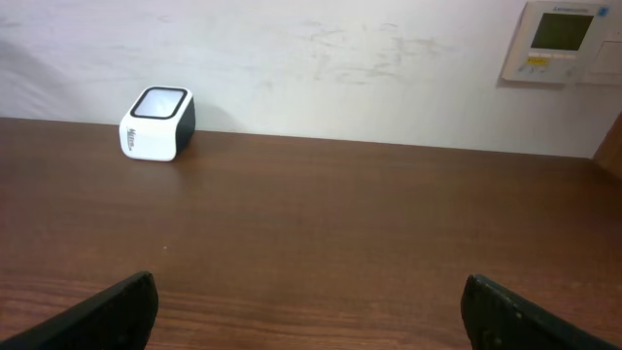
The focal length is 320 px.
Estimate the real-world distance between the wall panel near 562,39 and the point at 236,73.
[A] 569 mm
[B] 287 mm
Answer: [A]
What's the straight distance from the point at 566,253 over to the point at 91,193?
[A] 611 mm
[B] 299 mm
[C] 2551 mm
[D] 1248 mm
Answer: [A]
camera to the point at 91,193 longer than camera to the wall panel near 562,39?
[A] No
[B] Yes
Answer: [A]
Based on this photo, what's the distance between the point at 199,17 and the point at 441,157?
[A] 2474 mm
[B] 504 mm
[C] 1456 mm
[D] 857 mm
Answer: [B]
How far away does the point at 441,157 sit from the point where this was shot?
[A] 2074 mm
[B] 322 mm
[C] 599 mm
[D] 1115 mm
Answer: [C]
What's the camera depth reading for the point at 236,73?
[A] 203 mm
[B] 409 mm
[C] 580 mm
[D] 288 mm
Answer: [C]
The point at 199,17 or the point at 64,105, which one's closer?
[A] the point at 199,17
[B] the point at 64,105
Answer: [A]
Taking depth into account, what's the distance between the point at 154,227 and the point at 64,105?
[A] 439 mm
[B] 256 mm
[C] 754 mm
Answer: [A]
